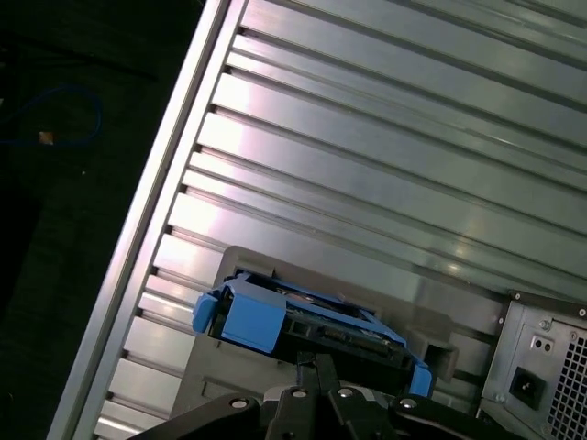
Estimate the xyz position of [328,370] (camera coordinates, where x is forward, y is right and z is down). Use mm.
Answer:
(132, 13, 54)

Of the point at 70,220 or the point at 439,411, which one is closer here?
the point at 439,411

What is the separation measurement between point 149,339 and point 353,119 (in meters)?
0.275

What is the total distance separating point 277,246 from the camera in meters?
0.332

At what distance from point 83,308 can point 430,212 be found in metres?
1.134

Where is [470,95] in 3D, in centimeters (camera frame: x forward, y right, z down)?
(34.1, 16.8, -12.2)

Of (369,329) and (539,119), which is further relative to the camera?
(539,119)

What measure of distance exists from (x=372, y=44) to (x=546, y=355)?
12.11 inches

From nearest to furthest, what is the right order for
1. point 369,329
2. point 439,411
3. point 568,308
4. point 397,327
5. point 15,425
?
point 439,411
point 369,329
point 568,308
point 397,327
point 15,425

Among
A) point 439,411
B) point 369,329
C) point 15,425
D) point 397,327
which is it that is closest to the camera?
point 439,411

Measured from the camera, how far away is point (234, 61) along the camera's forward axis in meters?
0.339

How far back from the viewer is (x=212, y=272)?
1.083 ft

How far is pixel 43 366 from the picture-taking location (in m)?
1.108

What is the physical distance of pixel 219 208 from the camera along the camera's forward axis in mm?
333

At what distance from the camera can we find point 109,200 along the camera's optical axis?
1132 millimetres

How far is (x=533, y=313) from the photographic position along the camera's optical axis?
313 mm

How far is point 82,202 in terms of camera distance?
1131 mm

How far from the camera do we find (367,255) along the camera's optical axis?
33.4 centimetres

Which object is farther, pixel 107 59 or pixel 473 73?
pixel 107 59

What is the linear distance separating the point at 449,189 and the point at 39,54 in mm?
1333

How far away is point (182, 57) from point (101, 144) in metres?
0.378

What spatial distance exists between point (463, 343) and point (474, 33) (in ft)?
0.963

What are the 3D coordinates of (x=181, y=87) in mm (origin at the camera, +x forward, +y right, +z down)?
(334, -104, -127)
